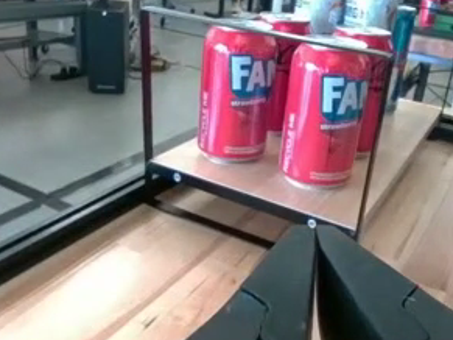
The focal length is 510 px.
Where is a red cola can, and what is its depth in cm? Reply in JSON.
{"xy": [240, 50], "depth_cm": 42.3}
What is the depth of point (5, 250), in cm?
35.8
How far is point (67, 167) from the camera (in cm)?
249.6
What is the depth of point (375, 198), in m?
0.439
